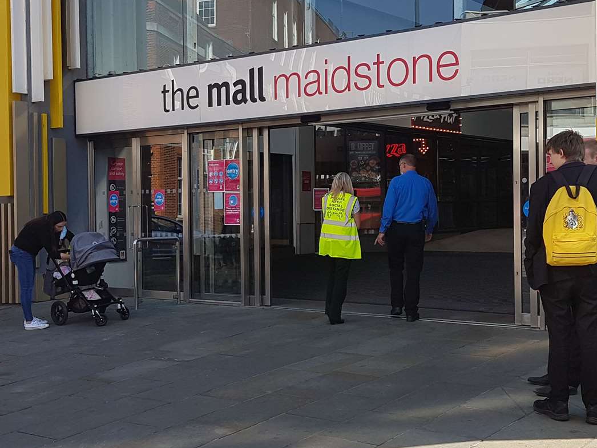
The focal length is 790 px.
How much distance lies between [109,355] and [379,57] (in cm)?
444

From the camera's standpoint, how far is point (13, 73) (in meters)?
11.7

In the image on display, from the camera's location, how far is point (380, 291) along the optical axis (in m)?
11.9

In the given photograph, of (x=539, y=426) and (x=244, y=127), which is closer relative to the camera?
(x=539, y=426)

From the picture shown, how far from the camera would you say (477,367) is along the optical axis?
651 cm

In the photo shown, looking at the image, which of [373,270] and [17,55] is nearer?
[17,55]

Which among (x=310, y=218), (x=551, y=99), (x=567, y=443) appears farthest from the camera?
(x=310, y=218)

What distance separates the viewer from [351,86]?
9300mm

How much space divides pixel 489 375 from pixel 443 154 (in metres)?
17.0

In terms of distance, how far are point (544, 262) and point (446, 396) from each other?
1.29 meters

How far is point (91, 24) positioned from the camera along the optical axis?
41.4 ft

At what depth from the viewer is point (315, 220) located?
744 inches

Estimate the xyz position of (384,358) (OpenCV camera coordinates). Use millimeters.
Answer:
(758, 1188, 6990)

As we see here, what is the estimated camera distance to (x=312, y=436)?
485 centimetres

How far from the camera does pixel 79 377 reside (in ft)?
22.5

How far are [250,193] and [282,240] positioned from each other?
6.57 metres

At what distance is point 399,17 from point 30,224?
201 inches

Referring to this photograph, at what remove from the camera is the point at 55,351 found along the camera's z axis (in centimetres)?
814

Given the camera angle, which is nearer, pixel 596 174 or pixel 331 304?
pixel 596 174

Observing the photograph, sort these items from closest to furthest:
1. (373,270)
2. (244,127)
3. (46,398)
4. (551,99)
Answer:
(46,398), (551,99), (244,127), (373,270)

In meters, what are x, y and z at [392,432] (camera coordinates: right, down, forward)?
(0.58, 1.28, 4.87)

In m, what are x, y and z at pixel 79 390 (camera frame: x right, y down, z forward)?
(-1.77, 1.34, 6.39)

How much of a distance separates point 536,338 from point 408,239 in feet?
6.06
